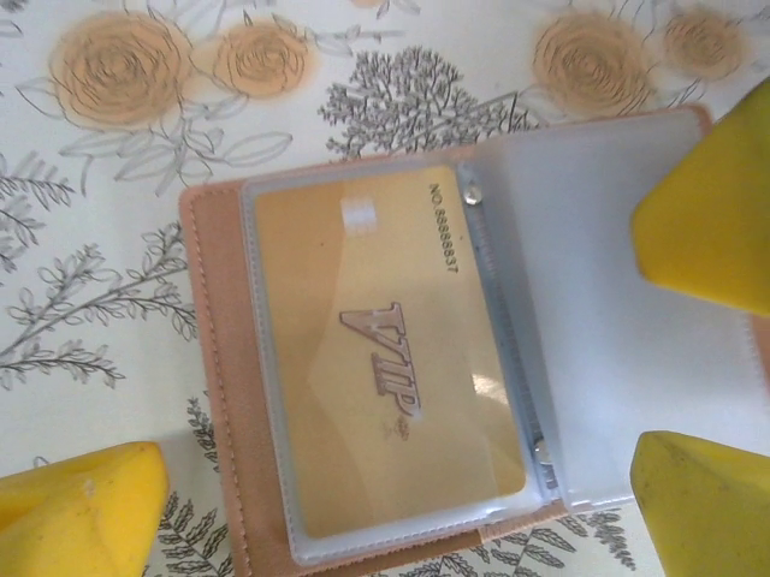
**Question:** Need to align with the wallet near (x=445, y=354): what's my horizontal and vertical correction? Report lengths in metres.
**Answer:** right: 0.012 m / up: 0.006 m

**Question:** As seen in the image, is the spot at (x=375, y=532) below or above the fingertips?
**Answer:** below

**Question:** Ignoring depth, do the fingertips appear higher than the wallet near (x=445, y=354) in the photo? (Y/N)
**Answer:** N

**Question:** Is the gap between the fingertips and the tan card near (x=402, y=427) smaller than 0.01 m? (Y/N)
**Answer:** N

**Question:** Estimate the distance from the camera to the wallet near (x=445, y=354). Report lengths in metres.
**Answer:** 0.118 m

